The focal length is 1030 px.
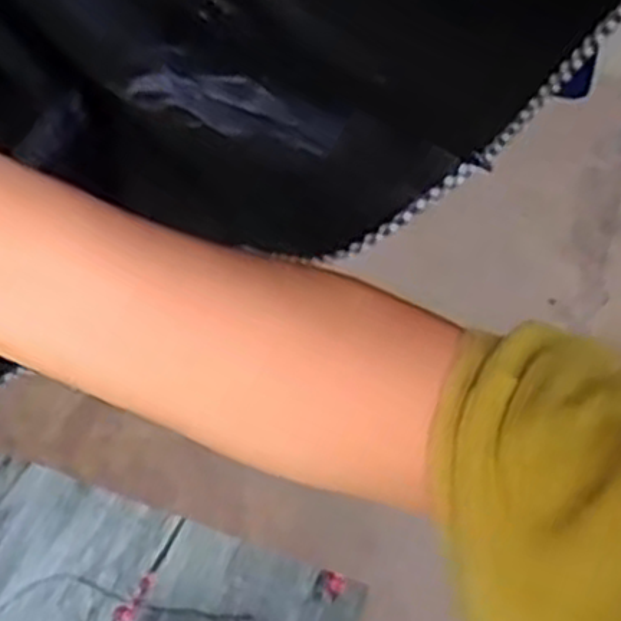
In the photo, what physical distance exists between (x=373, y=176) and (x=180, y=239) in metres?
0.300

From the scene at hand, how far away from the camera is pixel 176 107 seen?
1.908ft

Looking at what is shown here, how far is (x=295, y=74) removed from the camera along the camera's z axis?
563 mm

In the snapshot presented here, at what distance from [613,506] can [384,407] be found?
0.097 metres

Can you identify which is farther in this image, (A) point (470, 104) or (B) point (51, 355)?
(A) point (470, 104)

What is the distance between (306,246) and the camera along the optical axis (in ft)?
2.227

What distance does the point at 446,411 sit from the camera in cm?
36.9

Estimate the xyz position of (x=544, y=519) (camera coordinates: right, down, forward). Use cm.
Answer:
(7.6, 6.8, 34.0)

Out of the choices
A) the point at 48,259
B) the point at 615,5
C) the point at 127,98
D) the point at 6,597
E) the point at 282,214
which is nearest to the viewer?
the point at 48,259

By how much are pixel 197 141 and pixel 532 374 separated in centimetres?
29.5

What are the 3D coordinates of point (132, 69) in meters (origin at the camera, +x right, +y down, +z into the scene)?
(-0.099, -0.134, 0.567)

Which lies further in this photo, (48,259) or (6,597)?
(6,597)

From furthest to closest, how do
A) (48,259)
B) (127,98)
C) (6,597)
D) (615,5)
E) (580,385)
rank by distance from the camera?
(6,597) > (127,98) > (615,5) > (580,385) > (48,259)

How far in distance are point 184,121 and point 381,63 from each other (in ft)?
0.390

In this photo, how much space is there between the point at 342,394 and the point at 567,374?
81 millimetres

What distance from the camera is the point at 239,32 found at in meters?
0.539

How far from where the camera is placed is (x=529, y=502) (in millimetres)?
343

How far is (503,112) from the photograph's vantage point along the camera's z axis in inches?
22.89

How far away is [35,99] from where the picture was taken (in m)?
0.584

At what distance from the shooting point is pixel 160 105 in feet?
1.900

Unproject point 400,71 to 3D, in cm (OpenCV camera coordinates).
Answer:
(4.9, -12.9, 55.1)

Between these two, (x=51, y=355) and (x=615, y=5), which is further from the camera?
(x=615, y=5)

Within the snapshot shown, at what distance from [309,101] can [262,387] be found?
0.845 feet
